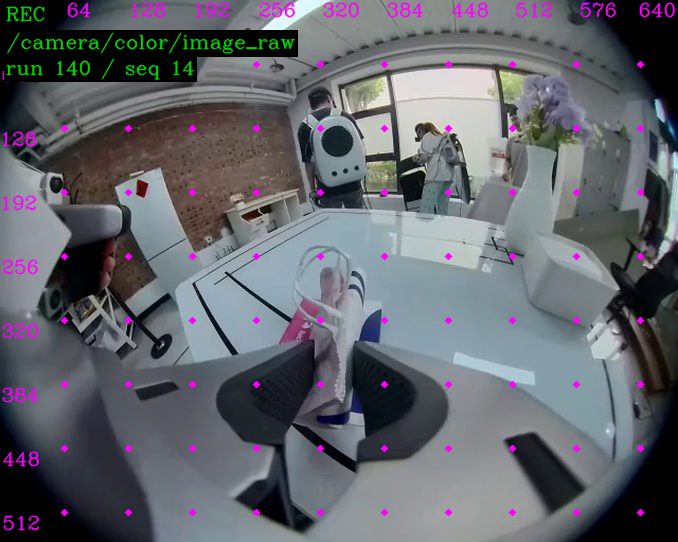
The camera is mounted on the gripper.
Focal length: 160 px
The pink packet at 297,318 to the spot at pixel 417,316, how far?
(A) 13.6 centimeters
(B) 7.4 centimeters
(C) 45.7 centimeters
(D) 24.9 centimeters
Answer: (A)
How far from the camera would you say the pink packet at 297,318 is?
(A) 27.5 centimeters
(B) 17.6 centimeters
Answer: (B)
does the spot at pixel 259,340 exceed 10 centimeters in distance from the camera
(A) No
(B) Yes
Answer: (B)
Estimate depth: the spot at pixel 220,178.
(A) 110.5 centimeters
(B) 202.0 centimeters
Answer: (B)
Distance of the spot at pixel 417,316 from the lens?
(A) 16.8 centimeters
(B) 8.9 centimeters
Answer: (A)
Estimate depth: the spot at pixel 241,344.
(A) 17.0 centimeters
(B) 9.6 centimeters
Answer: (A)
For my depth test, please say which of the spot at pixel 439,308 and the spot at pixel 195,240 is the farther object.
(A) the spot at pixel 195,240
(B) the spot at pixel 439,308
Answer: (A)
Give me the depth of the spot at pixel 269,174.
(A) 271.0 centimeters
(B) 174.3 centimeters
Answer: (A)
